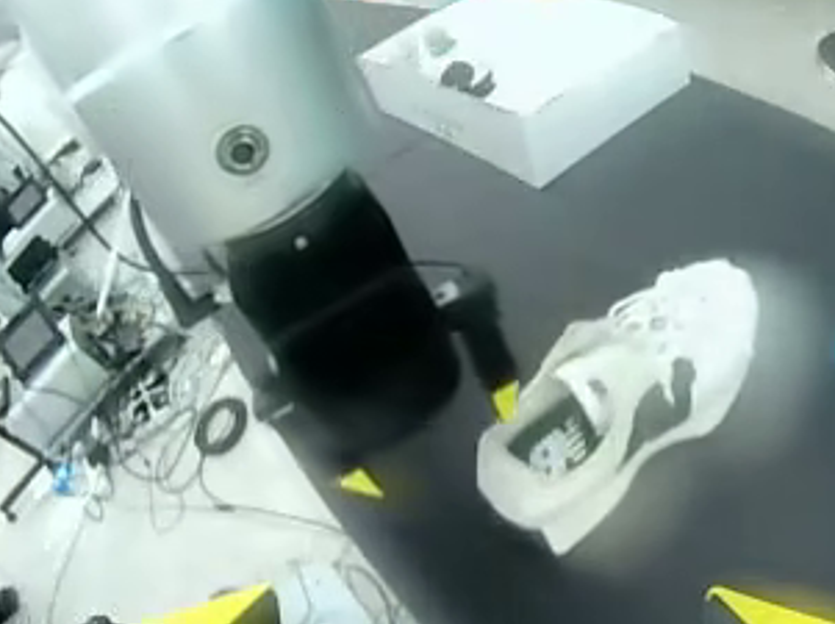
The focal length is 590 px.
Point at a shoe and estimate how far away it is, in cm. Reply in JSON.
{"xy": [628, 389], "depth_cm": 40.4}
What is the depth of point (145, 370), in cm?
178.8
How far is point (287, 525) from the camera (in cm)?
139.5
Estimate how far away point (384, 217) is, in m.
0.233
